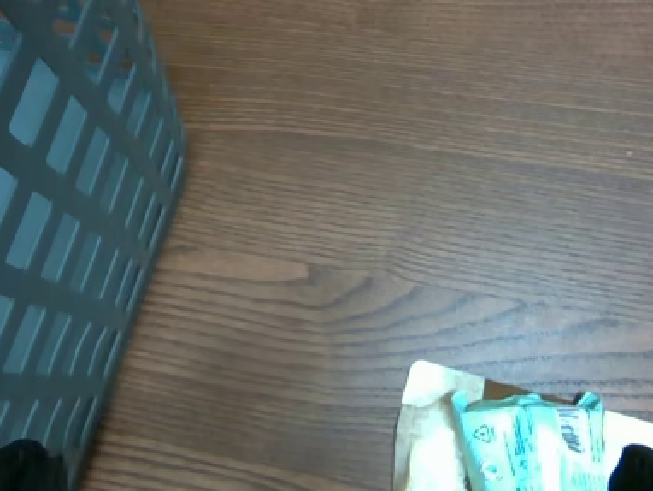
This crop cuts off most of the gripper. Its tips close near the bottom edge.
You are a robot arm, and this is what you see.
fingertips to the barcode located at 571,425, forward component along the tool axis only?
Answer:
156 millimetres
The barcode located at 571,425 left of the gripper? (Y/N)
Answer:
N
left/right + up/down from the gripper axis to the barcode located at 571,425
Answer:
131 millimetres right, 124 millimetres down
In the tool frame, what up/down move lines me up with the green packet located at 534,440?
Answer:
128 millimetres down
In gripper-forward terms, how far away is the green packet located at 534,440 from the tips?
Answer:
148 millimetres
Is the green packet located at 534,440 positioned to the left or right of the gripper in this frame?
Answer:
right
